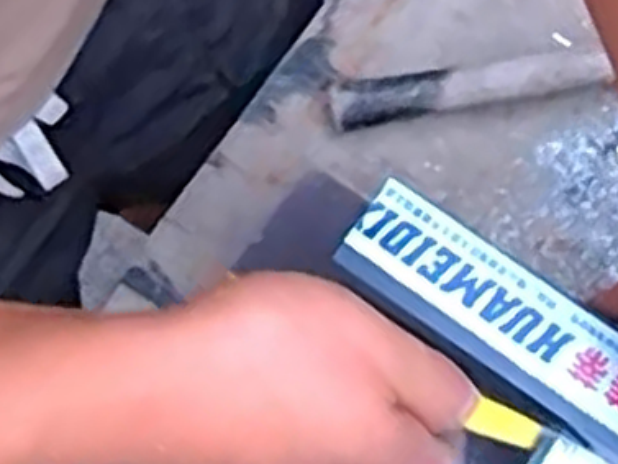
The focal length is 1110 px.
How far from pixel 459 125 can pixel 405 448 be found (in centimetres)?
32.4

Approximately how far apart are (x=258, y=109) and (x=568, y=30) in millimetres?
206

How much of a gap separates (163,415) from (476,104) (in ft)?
1.212

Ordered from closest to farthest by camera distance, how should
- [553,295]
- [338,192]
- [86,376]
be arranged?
1. [86,376]
2. [553,295]
3. [338,192]

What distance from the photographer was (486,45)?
683mm

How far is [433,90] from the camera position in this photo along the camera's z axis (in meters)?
0.648

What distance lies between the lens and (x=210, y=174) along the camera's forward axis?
2.210 feet

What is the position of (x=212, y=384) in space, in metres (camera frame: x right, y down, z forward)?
(-0.029, 0.047, 0.348)

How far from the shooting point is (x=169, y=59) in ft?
2.177

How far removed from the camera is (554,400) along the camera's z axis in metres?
0.442

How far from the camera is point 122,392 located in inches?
13.30

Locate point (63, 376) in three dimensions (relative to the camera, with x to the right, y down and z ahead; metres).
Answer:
(-0.071, 0.042, 0.335)

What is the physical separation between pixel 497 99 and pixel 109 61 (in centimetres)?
22.6

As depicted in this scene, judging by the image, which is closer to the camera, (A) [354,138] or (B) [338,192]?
(B) [338,192]

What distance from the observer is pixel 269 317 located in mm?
356

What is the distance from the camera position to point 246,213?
66.7cm

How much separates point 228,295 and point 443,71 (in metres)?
0.339

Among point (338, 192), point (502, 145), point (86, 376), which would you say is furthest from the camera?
point (502, 145)

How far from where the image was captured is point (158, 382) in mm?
342

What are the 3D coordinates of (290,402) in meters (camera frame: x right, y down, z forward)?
(-0.005, 0.054, 0.356)

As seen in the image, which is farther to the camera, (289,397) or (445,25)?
(445,25)

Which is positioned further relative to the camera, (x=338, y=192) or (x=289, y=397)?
(x=338, y=192)

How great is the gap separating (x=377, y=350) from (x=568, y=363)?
11.2 centimetres
